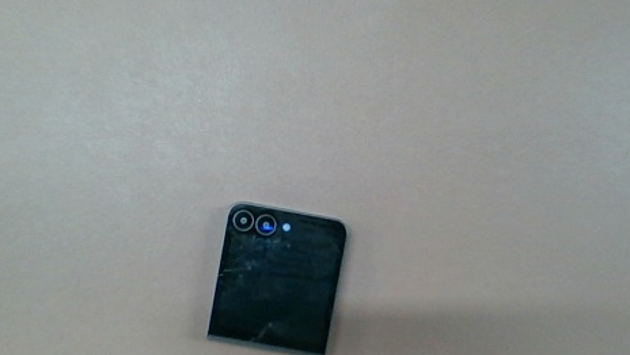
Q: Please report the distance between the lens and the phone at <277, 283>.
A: 0.308 m.
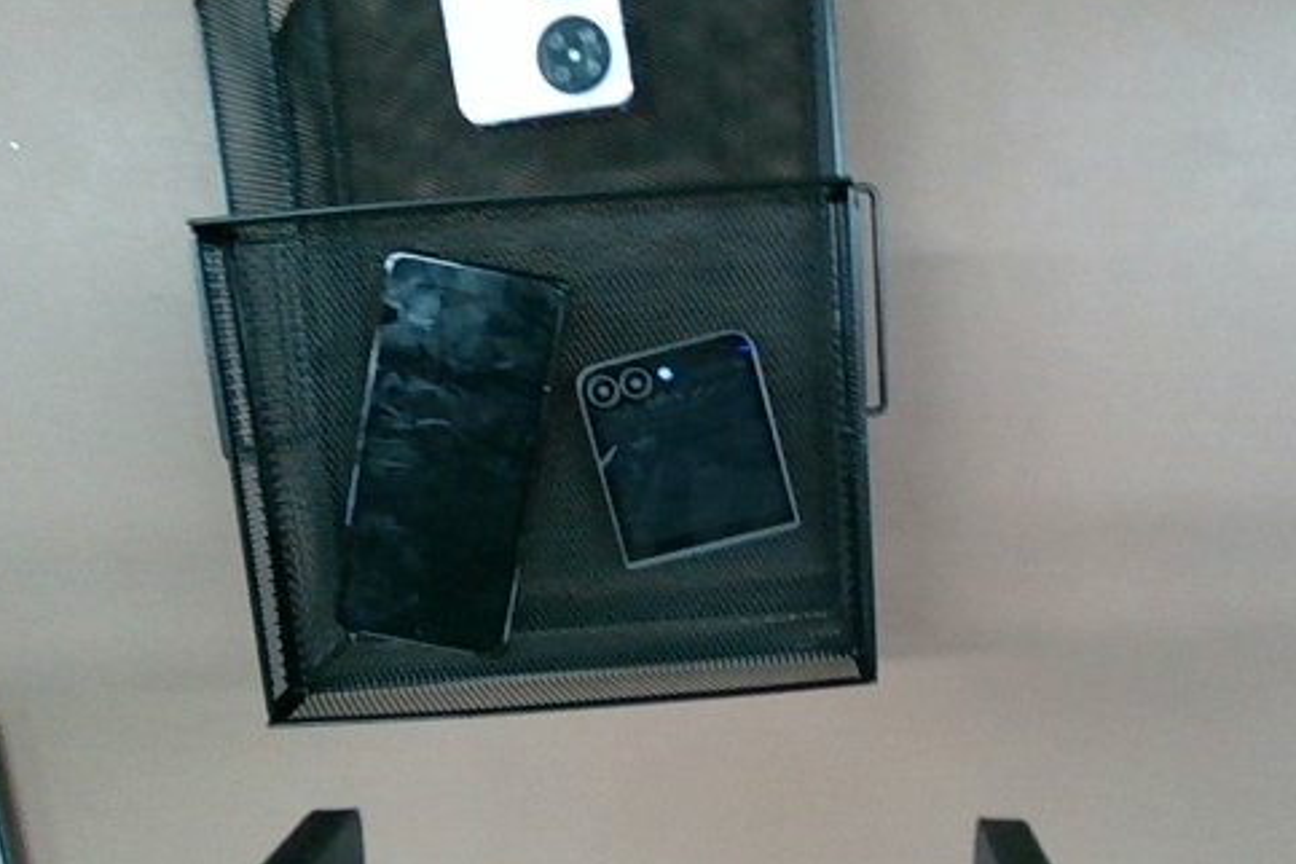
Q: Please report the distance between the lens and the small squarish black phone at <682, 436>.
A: 0.409 m.
